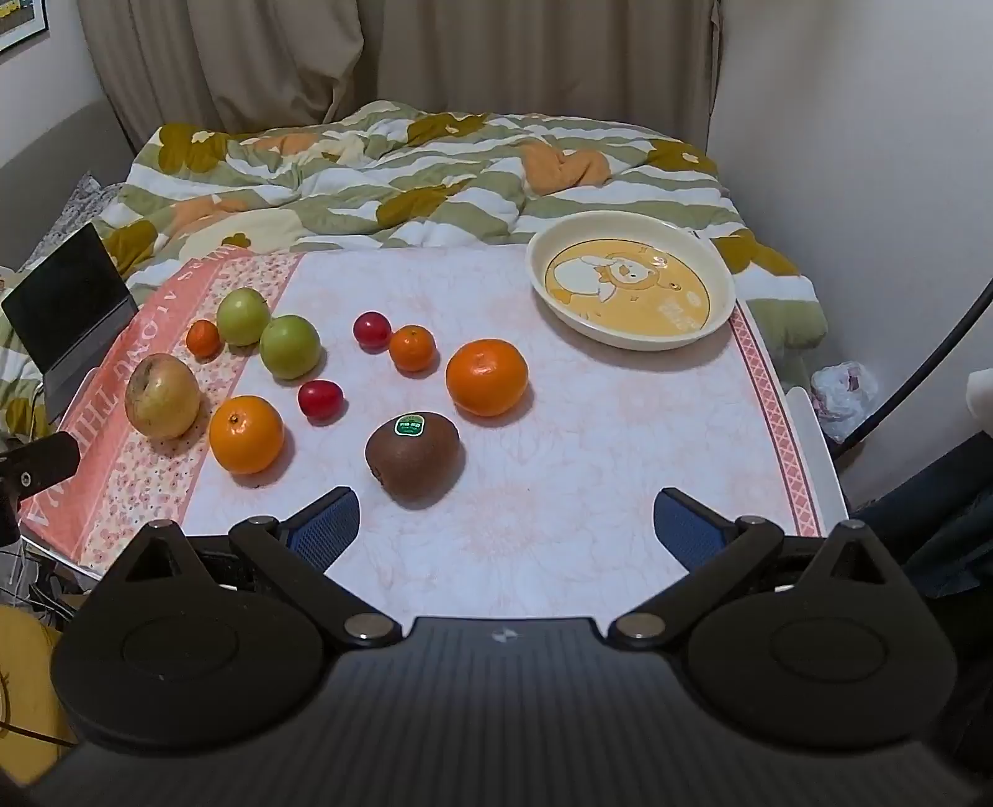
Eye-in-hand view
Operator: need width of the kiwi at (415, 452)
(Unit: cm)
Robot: Approx. 6.1 cm.
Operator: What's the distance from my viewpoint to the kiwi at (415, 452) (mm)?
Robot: Approx. 281 mm.
